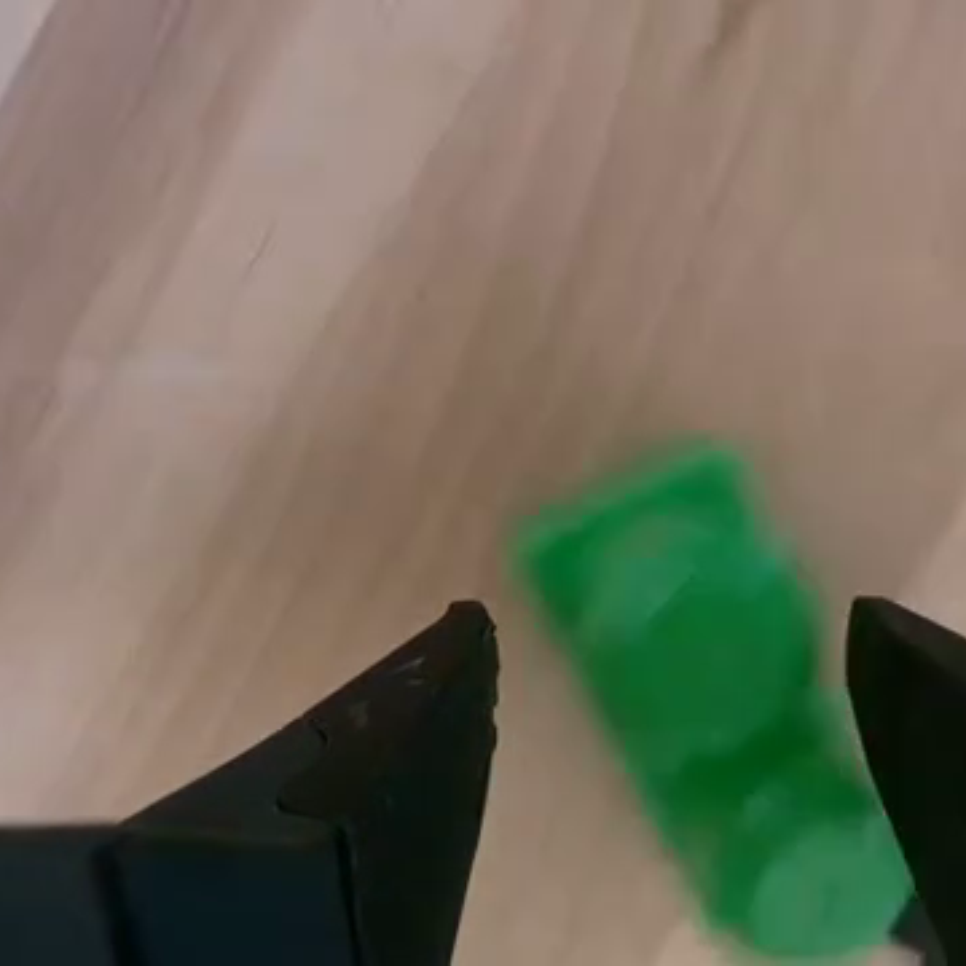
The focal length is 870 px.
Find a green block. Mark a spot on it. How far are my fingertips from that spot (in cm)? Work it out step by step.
Where the fingertips would meet: pixel (670, 644), depth ~ 11.0 cm
Green block: pixel (664, 575), depth ~ 11.5 cm
Ahead = object depth - fingertip depth = 11.5 - 11.0 = 0.5 cm
Right of the fingertips ~ 0.0 cm
Down from the fingertips ~ -0.8 cm
Distance = sqrt(ahead**2 + right**2 + down**2) = sqrt(0.5**2 + 0.0**2 + (-0.8)**2) = 0.9 cm
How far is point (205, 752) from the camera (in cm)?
13.1
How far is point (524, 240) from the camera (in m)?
0.124
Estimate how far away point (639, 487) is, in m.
0.127
